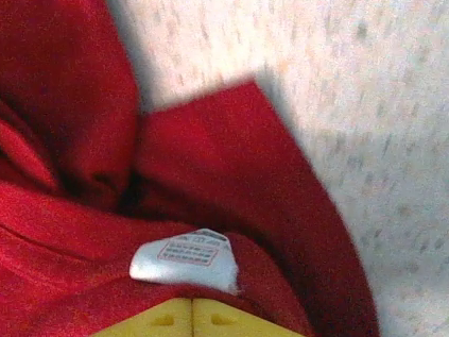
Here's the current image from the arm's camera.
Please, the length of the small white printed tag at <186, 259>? About 27 millimetres
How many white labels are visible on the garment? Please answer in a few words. One white label.
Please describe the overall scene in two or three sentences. A red garment lies loosely folded on a pale, speckled surface. A white label with printing on it is visible on the fabric, and the yellow tips of the gripper appear at the bottom edge of the view.
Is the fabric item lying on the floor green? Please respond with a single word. Red.
